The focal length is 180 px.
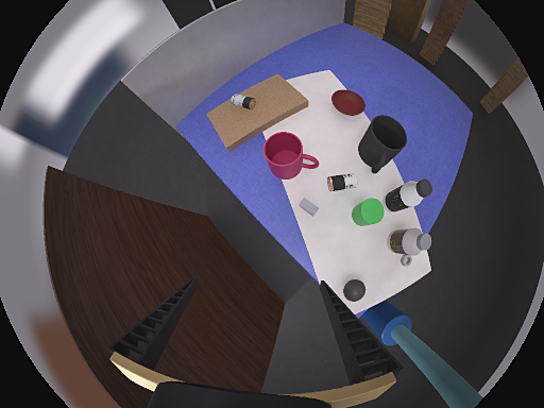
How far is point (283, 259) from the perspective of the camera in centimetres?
107.3

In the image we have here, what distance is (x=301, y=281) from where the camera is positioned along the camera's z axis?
103.1cm

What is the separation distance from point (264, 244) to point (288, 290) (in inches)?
13.14

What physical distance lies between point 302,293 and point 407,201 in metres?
0.944

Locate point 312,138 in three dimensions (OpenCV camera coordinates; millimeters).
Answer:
(102, -162, 417)

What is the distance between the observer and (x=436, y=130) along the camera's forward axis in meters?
0.366

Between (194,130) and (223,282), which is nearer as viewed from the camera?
(194,130)

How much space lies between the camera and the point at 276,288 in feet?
3.426

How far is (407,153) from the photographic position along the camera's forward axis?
14.66 inches

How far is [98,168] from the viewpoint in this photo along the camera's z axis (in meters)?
1.614

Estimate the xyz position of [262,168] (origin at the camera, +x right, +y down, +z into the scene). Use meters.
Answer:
(-0.022, -0.085, 0.422)

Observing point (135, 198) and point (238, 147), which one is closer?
point (238, 147)

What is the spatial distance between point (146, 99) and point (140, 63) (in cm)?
11.3

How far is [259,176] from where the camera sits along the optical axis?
42.0cm

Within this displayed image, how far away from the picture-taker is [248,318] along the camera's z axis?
1.917 feet

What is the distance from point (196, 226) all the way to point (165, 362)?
74.1 cm

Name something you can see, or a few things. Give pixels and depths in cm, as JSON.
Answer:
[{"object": "ball", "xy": [354, 290], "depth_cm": 29.7}, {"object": "block", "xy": [308, 206], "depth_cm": 36.0}, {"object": "battery", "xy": [342, 182], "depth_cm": 35.4}, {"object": "mug", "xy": [285, 154], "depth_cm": 41.5}, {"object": "bottle", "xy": [408, 241], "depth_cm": 26.0}, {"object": "cylinder", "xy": [368, 213], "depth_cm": 30.5}]

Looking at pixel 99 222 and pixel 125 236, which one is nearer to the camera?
pixel 99 222
